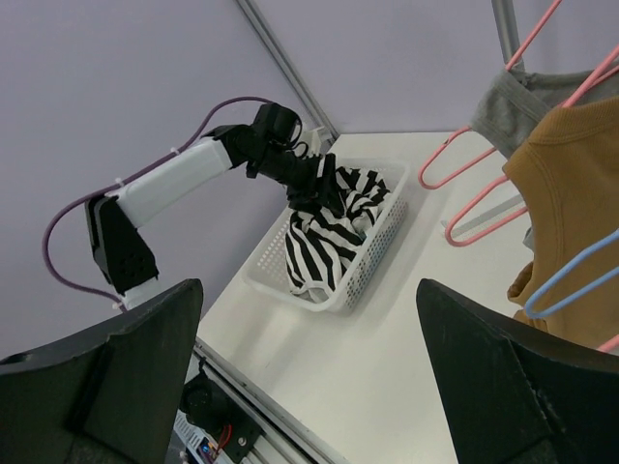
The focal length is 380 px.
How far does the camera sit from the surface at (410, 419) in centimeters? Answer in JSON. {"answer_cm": 54.4}
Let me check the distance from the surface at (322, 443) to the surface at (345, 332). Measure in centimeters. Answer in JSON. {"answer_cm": 18.9}
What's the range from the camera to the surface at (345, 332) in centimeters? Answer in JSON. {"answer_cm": 69.7}
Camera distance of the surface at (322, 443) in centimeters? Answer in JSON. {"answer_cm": 59.0}
